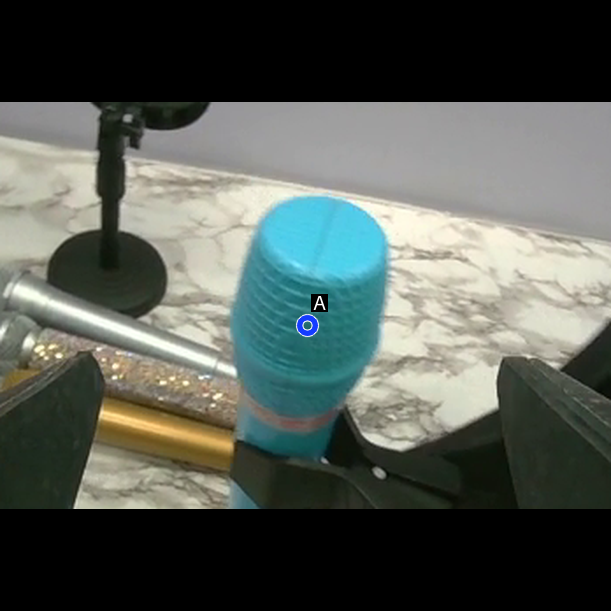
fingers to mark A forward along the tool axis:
3.1 centimetres
